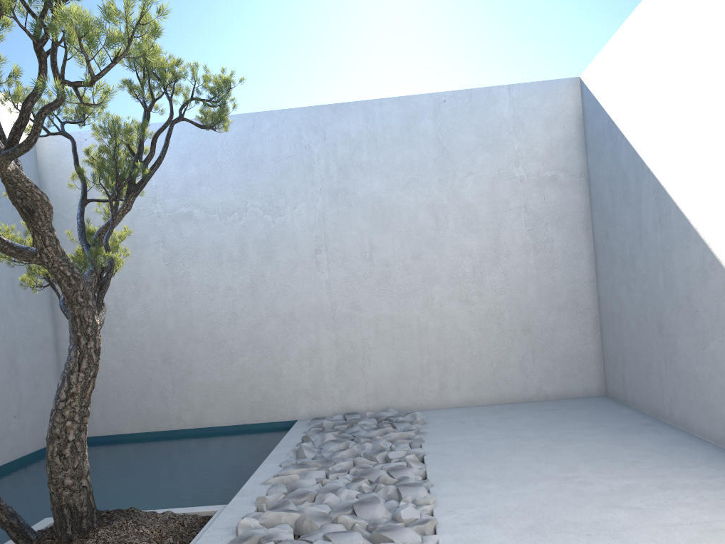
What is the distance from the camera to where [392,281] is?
218 inches

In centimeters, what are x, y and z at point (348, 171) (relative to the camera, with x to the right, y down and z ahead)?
(-12, -88, 561)

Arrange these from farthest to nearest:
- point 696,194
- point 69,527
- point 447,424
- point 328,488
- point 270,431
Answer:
point 270,431 > point 447,424 > point 696,194 > point 328,488 > point 69,527

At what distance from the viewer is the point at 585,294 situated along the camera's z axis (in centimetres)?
545

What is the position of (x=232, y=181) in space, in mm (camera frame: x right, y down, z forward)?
(-1154, -796, 5665)

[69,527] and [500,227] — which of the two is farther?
[500,227]

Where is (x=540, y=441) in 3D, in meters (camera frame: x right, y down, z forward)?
(1.14, 1.08, 3.96)

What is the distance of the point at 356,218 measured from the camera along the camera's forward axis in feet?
18.3

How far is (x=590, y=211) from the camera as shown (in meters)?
5.48

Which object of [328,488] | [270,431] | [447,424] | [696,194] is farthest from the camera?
[270,431]

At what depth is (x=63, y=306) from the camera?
319 cm

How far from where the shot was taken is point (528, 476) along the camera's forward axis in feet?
10.7

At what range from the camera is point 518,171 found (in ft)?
18.2

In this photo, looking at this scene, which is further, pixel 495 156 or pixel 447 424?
pixel 495 156

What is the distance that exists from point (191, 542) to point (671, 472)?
2.35m

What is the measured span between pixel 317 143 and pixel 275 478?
10.2 feet

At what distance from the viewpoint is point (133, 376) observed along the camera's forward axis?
18.5 feet

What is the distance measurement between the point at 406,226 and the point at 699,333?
2586 mm

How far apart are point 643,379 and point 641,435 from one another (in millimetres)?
743

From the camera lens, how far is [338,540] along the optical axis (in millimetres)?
2486

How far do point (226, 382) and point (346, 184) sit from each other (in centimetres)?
206

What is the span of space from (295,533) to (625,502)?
1.48 metres

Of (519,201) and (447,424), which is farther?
(519,201)
